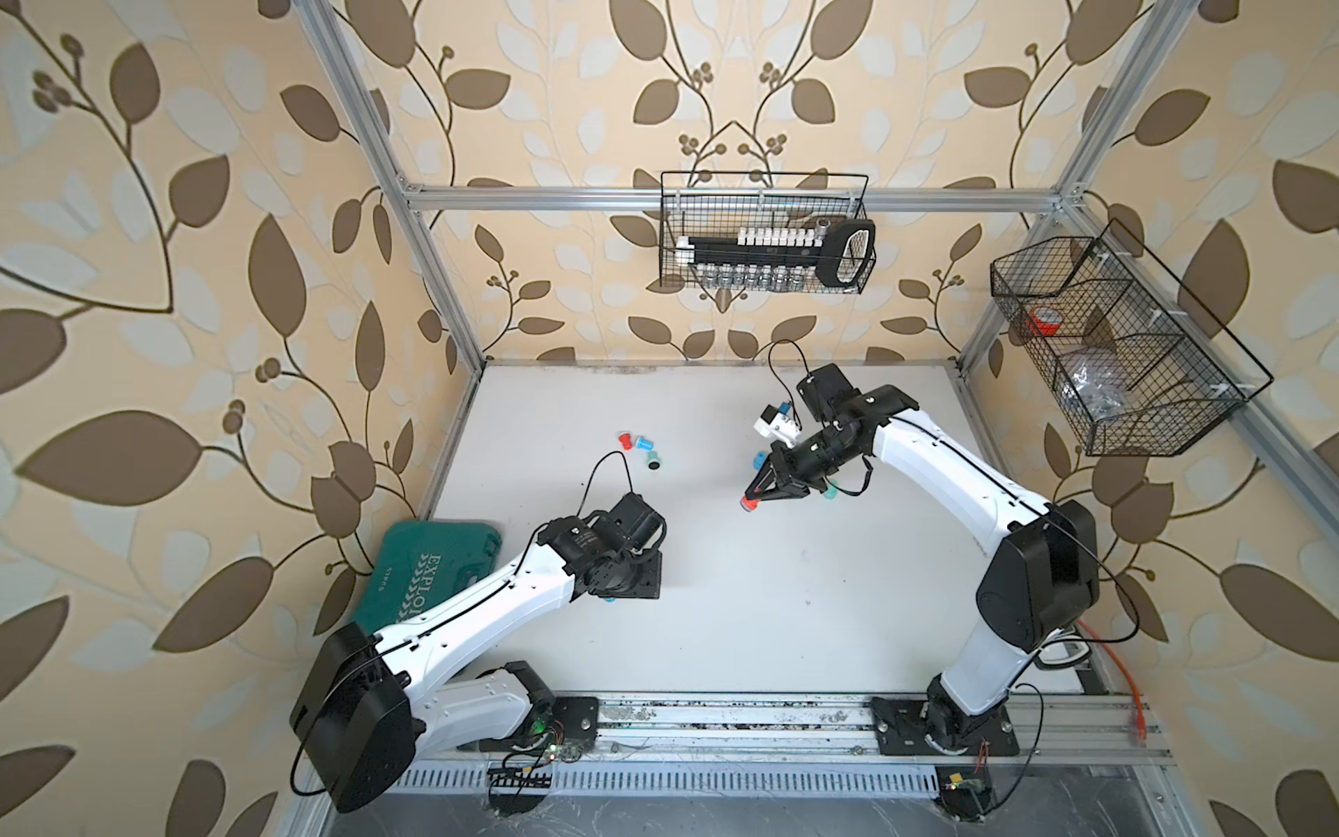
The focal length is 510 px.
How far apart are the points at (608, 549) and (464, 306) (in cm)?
80.6
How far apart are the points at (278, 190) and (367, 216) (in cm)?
18.8
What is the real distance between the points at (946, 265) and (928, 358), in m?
0.271
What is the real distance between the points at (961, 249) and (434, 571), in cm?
114.8
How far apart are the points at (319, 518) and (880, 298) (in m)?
1.108
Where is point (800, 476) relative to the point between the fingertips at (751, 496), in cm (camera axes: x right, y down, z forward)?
6.1, -4.1, -7.1
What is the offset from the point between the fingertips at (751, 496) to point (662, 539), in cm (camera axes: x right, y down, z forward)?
-13.0, 3.4, -13.1
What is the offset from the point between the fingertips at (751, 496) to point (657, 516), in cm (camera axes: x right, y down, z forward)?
-13.7, 0.2, -14.4
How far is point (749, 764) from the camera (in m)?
0.729
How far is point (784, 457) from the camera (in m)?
0.720
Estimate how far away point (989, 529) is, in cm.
49.1
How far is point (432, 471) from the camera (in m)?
1.094
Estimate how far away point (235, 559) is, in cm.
61.8
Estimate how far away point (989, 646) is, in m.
0.557
